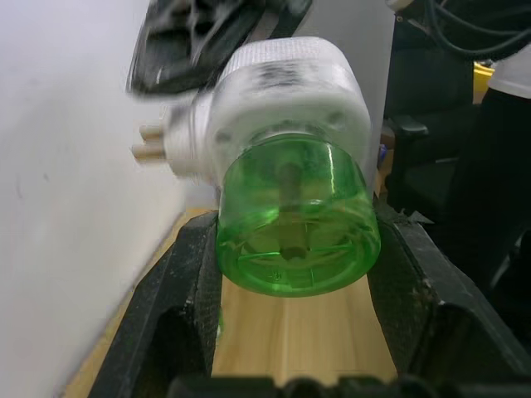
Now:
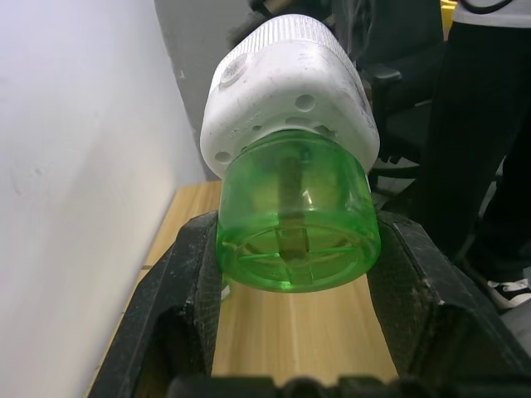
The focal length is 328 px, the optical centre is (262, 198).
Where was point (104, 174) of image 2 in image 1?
[113, 187]
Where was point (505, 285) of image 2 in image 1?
hidden
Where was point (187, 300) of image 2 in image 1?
on the gripper
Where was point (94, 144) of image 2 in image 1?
[110, 156]
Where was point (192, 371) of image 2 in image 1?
on the gripper
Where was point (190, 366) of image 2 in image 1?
on the gripper
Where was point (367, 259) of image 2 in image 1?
on the gripper
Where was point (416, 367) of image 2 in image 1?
on the gripper
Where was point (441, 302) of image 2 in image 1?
on the gripper
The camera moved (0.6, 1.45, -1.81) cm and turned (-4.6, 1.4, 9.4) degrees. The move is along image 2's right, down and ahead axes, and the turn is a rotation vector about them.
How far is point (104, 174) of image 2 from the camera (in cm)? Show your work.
In image 1: (113, 187)
Lens distortion: small
Corrected for the turn = (113, 187) rotated by (4.6, -1.4, -9.4) degrees = (101, 186)
Shift in y = 186 - 174 = 12 px
Pixels from centre = 186 - 198 = -12 px
Depth = (focal length · move down - pixels from centre · move ahead) / shift = (328 · 1.45 - (-12) · (-1.81)) / 12 = (475.6 - 21.72) / 12 = 453.88 / 12 = 37.8 cm
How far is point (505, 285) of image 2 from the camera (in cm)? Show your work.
In image 1: hidden, so can't triangulate
Estimated depth ≈ 88.4 cm
